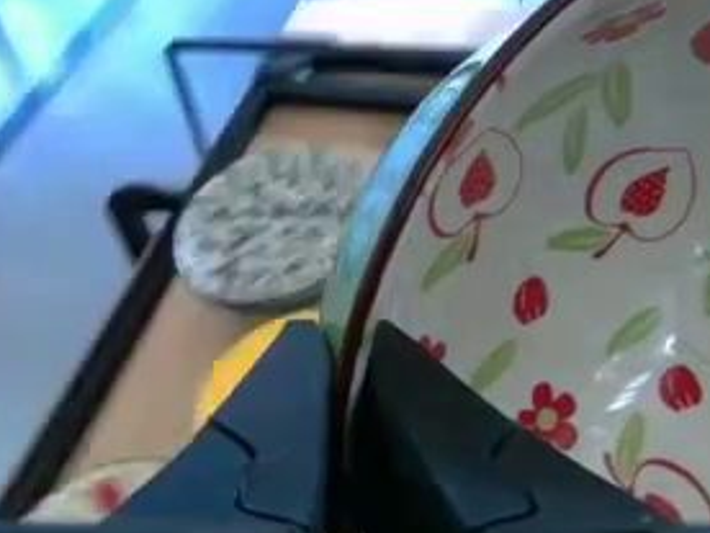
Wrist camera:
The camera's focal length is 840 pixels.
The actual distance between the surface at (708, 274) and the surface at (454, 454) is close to 108 mm.
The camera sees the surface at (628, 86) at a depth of 139 mm.
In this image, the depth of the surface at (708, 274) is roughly 161 mm.
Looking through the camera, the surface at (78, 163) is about 2061 mm away.
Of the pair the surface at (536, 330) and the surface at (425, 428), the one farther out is the surface at (536, 330).
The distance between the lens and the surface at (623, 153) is 145 mm.
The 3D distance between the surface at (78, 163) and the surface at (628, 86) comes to 2078 mm.
